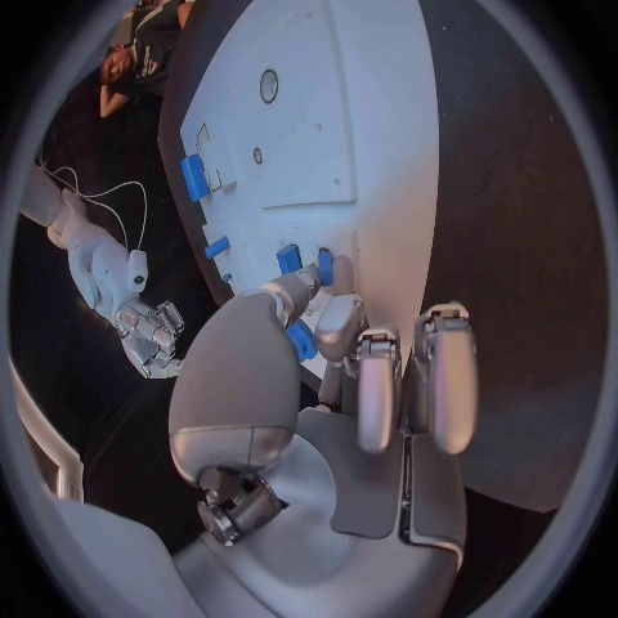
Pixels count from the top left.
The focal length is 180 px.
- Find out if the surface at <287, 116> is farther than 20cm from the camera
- no
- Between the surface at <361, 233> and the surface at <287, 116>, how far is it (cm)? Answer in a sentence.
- The vector from the surface at <287, 116> to the surface at <361, 233> has a length of 8.9cm.
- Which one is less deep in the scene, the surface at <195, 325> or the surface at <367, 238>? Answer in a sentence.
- For the surface at <195, 325> versus the surface at <367, 238>, closer to the camera is the surface at <367, 238>.
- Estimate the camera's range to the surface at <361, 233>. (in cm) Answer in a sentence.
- The range from the camera to the surface at <361, 233> is 11.9cm.
